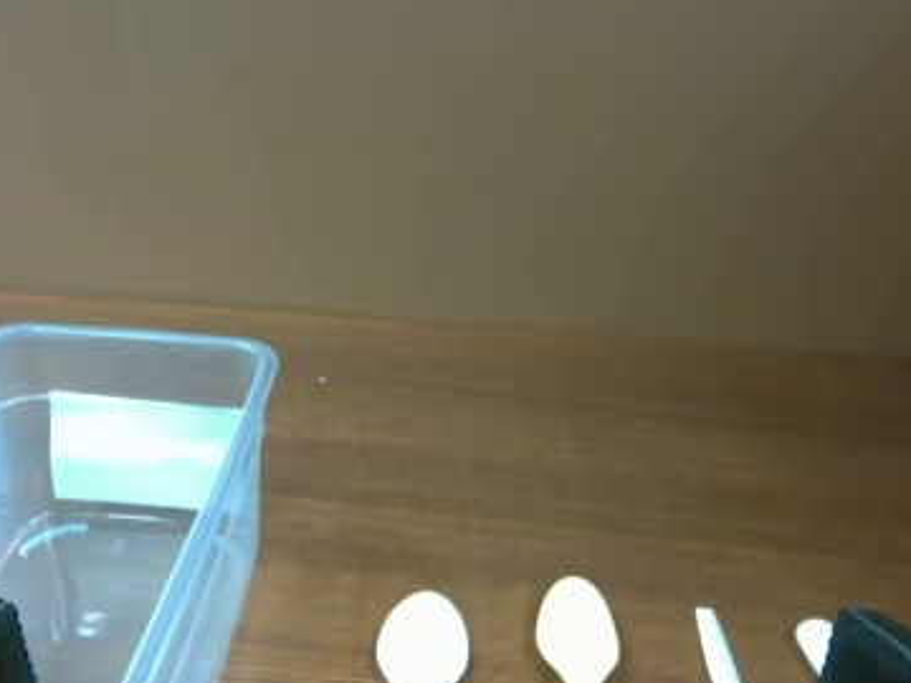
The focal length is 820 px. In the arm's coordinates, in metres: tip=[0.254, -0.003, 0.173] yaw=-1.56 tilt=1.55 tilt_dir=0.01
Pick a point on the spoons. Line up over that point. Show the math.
Spoons: at (421, 666)
Going straight down, the gripper lands: below the image
Error right in the image ≈ 0.010 m
Error up in the image ≈ 0.165 m
Image right, in the arm's axes = (cos(yaw), sin(yaw)) = (cos(-1.56), sin(-1.56)) = (0.011, -1.000)
Image up, in the arm's axes = (-sin(yaw), cos(yaw)) = (1.000, 0.011)
Move = error right * image right + error up * image up = 0.010 * (0.011, -1.000) + 0.165 * (1.000, 0.011) = (0.165, -0.008) m
Target = tip + move = (0.254, -0.003) + (0.165, -0.008) = (0.419, -0.011) m
Length of the move = sqrt(0.165^2 + (-0.008)^2) = 0.165 m
Lined up before the move (within 0.02 m)? 0.165 >= 0.02, so no
